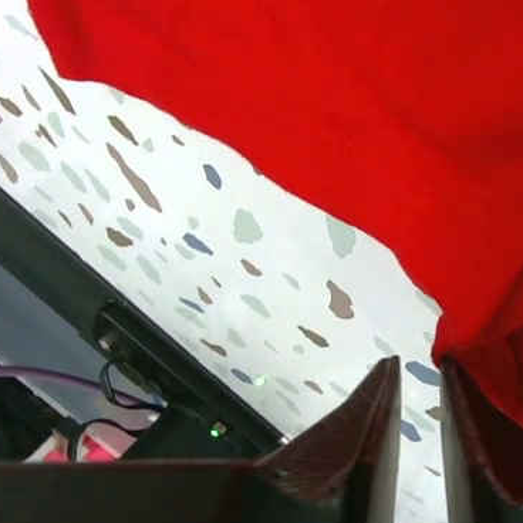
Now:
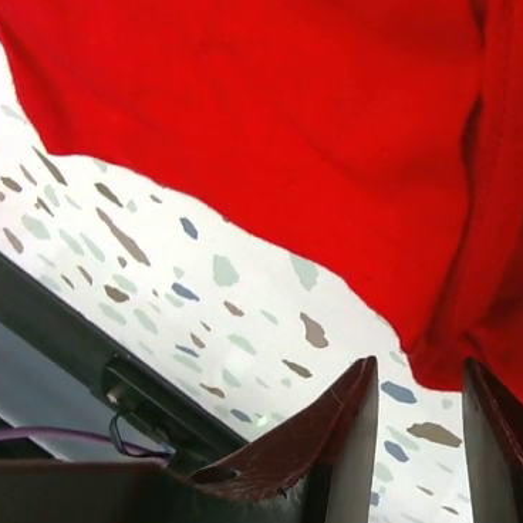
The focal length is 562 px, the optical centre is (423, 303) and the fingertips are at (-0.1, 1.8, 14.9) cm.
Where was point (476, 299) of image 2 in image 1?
out of view
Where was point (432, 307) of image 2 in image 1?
[501, 295]
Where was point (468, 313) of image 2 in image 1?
out of view
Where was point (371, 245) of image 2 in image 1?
[435, 219]
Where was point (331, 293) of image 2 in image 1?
[368, 263]
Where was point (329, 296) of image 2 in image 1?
[364, 266]
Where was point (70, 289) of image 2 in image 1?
[67, 227]
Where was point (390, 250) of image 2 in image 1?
[457, 228]
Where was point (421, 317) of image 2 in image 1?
[483, 306]
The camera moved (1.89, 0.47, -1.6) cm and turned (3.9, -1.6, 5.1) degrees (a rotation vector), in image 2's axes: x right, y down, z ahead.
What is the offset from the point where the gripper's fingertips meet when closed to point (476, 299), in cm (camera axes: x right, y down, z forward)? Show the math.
Match in image 1: out of view, so can't triangulate
Depth by eye ≈ 13.6 cm
Right of the camera = (x - centre x) × depth / focal length = (476 - 423) × 13.6 / 562 = 1.3 cm
Down from the camera = (y - centre y) × depth / focal length = (299 - 303) × 13.6 / 562 = -0.1 cm
From the fingertips = (right, down, depth) - fingertips = (1.3, -0.1, 13.6) - (-0.1, 1.8, 14.9) = (1.4, -1.9, -1.3) cm
Would closing now pinch that exact spot? no
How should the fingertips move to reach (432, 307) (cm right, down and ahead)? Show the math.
Match in image 1: (501, 295)
Lens distortion: small
Corrected for the turn = (501, 295) rotated by (-3.9, 1.6, -5.1) degrees = (518, 326)
Shift in x = 518 - 432 = 86 px
Pixels from centre = 518 - 423 = 95 px
Depth = (focal length × move right - pixels from centre × move ahead) / shift = (562 × 1.89 - 95 × (-1.6)) / 86 = (1062.18 - (-152)) / 86 = 1214.18 / 86 = 14.1 cm
Right of the camera = (x - centre x) × depth / focal length = (432 - 423) × 14.1 / 562 = 0.2 cm
Down from the camera = (y - centre y) × depth / focal length = (307 - 303) × 14.1 / 562 = 0.1 cm
From the fingertips = (right, down, depth) - fingertips = (0.2, 0.1, 14.1) - (-0.1, 1.8, 14.9) = (0.3, -1.7, -0.8) cm
Would closing now pinch that exact spot? maybe
